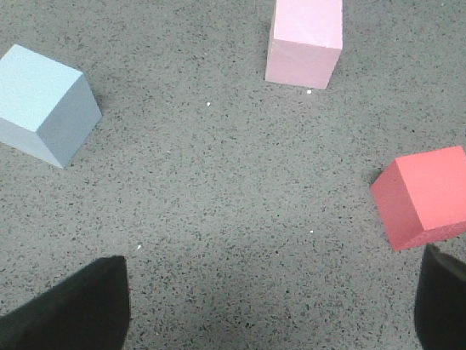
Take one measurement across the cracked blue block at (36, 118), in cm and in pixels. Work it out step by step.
True span ~ 8.1 cm
Edges: (22, 151), (61, 64)
Span in pixels = sqrt((61 - 22)**2 + (151 - 64)**2) = 95 px
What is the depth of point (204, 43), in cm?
42.8
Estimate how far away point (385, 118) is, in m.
0.418
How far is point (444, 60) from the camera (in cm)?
46.0
